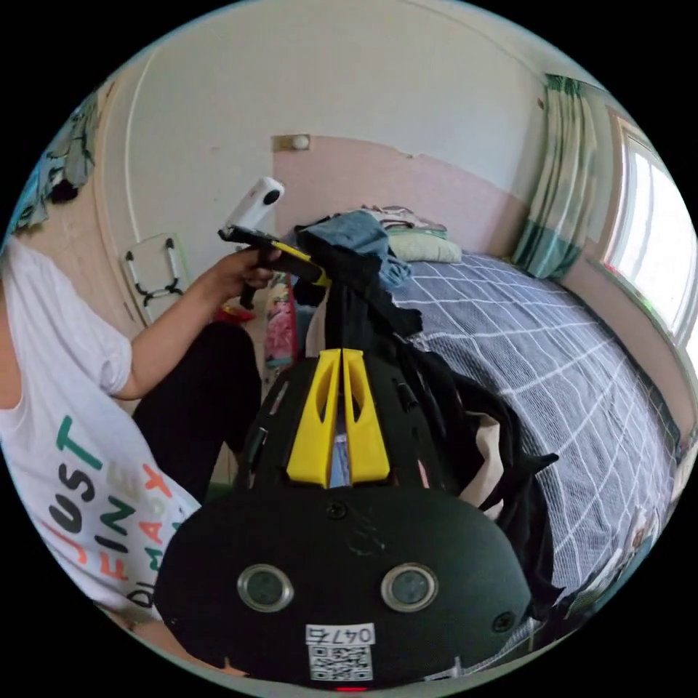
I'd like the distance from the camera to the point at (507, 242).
The camera is 132.8 cm from the point at (507, 242).
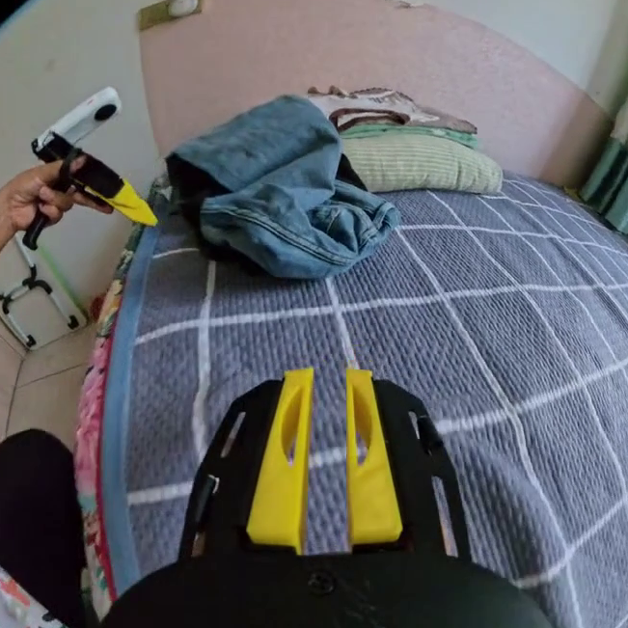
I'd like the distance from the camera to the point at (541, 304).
The camera is 36.5 cm from the point at (541, 304).
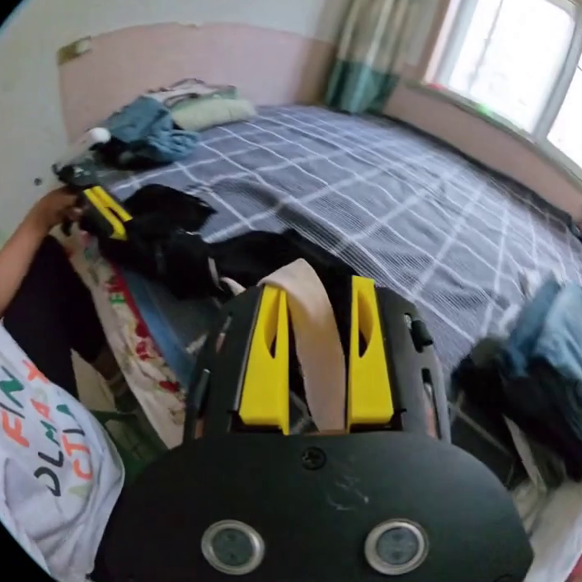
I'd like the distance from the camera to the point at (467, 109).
The camera is 102.8 cm from the point at (467, 109).
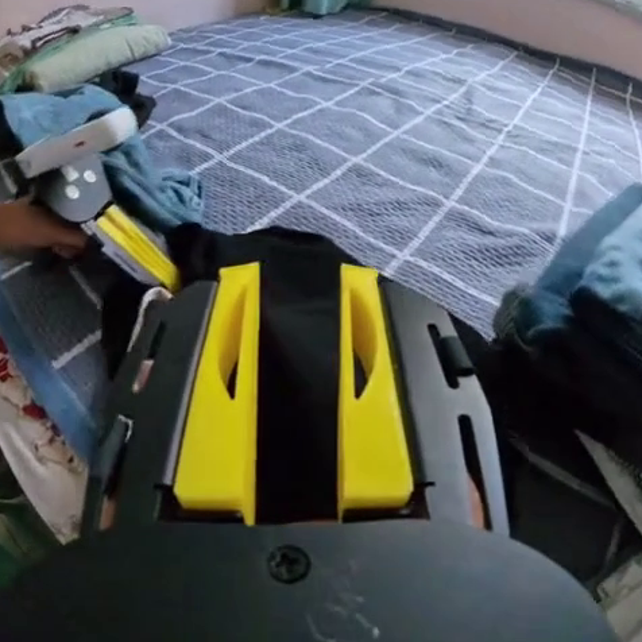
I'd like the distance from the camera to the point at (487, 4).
The camera is 128.8 cm from the point at (487, 4).
